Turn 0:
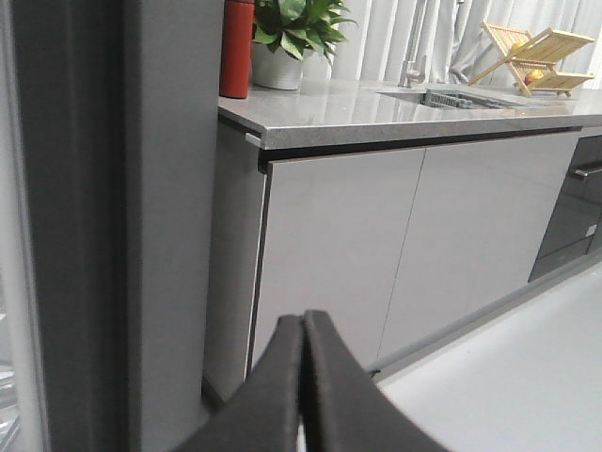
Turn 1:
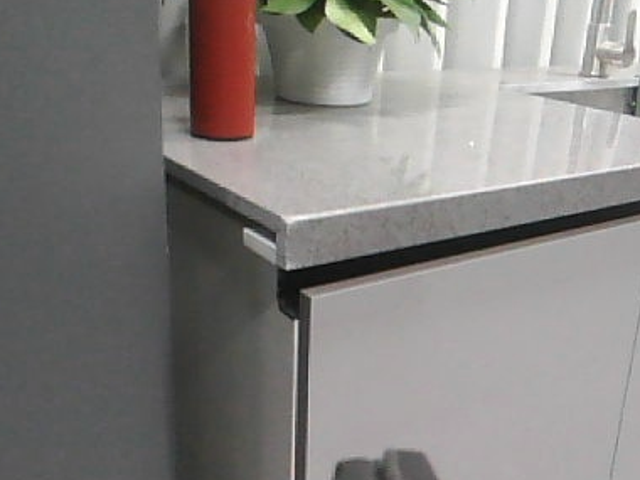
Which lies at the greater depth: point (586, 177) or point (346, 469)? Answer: point (586, 177)
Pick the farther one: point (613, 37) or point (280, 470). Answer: point (613, 37)
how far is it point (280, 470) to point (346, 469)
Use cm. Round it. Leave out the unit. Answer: 65
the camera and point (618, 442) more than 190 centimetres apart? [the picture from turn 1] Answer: no
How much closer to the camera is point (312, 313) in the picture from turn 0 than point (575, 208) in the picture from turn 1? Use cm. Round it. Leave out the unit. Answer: 70
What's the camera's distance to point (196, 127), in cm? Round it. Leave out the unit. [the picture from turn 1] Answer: 88
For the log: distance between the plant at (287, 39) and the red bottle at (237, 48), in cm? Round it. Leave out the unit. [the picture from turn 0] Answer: 18
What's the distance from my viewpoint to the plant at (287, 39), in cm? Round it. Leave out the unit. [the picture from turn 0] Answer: 108
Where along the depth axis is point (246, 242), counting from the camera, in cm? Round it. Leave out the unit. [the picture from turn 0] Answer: 92
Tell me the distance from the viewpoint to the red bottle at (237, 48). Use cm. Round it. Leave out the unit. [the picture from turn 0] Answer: 94
